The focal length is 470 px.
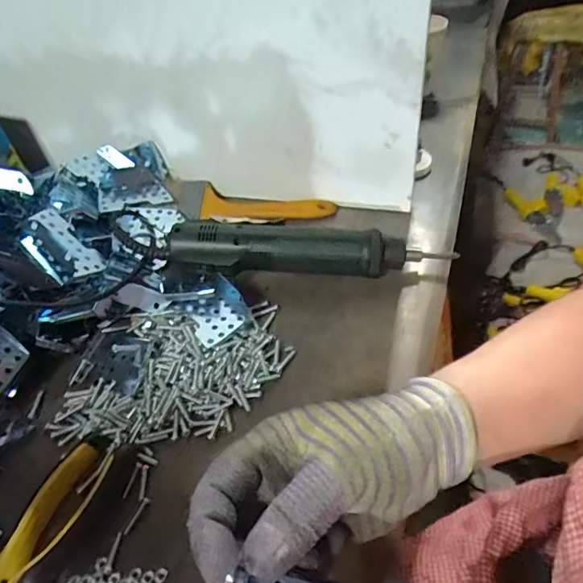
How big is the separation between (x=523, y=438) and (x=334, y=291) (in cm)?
18.6

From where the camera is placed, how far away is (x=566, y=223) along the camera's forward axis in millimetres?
1454

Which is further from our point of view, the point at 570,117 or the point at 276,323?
the point at 570,117

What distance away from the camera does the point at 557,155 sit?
1549 millimetres

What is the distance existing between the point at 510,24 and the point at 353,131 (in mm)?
894

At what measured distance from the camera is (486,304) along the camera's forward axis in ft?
4.323

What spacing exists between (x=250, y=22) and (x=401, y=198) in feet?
0.674

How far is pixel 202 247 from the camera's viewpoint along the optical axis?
39.9 centimetres

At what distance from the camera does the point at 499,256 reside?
4.541 ft

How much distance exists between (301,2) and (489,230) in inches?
48.51

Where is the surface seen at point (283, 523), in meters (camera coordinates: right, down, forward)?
(-0.003, 0.098, 0.198)

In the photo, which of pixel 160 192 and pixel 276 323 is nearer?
pixel 276 323

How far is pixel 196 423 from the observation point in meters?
0.328

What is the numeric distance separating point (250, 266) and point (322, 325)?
0.084m

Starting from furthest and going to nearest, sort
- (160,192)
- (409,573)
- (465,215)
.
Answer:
(465,215), (160,192), (409,573)

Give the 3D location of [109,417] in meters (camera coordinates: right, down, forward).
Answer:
(-0.128, 0.089, 0.328)

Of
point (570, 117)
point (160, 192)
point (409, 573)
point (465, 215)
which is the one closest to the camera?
point (409, 573)

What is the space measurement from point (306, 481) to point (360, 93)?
31.8 centimetres

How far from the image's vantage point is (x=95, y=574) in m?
0.267

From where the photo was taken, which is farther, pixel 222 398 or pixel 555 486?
pixel 555 486

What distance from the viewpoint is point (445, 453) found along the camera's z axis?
0.794ft

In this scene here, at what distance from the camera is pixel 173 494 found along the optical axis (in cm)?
29.9

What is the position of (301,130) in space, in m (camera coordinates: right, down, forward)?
(0.009, -0.149, 0.432)
